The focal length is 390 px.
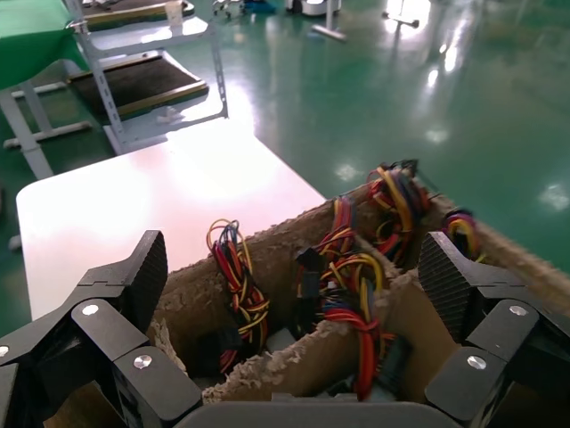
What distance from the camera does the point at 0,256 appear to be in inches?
66.86

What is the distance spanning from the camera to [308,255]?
312mm

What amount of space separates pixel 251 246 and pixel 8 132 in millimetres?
2918

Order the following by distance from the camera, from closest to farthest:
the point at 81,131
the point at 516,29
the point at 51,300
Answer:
the point at 51,300
the point at 81,131
the point at 516,29

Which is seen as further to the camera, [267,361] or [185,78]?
[185,78]

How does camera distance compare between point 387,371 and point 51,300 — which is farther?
point 51,300

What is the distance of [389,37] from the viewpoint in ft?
11.10

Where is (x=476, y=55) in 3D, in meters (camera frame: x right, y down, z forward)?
(1.435, -1.187, 2.978)

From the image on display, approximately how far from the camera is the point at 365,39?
3382mm

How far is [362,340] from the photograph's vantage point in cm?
31.6

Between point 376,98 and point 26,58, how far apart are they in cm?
199.8

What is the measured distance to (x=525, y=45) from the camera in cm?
306.7

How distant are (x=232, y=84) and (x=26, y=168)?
148.9 centimetres

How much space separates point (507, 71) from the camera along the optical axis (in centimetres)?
276.0

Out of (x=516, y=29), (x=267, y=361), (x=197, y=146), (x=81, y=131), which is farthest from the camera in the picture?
(x=516, y=29)

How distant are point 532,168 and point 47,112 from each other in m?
3.05

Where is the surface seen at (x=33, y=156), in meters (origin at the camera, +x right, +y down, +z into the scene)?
(-0.989, -0.226, 1.472)

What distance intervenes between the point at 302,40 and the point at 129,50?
240.8cm

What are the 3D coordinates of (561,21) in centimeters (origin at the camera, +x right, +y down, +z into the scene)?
(233.3, -162.4, 339.1)

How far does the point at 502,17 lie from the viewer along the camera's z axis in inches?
141.20

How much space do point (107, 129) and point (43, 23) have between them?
964 millimetres

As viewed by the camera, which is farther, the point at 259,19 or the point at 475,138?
the point at 259,19

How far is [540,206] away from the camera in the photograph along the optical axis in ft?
5.77
